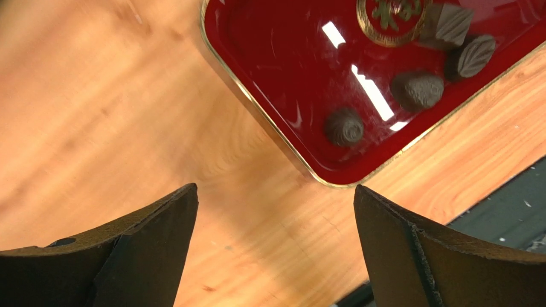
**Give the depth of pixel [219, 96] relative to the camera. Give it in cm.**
20.4 centimeters

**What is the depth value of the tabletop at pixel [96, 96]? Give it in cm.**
19.8 centimeters

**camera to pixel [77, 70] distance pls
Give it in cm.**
19.3 centimeters

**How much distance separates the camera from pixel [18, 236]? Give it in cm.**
22.0 centimeters

